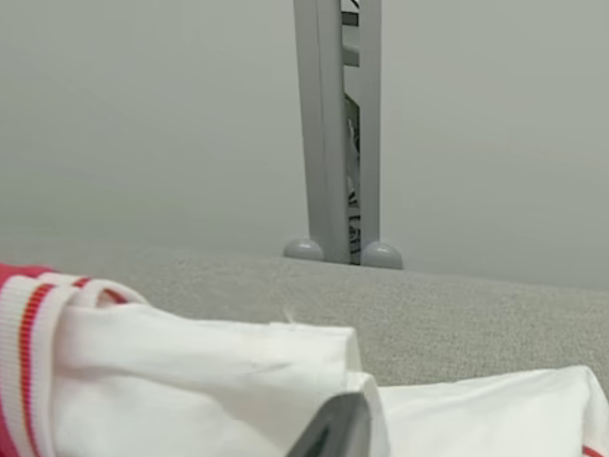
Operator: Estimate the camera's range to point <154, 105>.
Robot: 702 millimeters
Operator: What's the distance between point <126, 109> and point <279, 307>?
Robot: 392 millimeters
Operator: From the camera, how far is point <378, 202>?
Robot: 704 millimeters
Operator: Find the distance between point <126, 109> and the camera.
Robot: 711 millimeters
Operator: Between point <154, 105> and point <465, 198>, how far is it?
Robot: 278 millimeters
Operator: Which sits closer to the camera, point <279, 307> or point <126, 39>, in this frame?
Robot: point <279, 307>
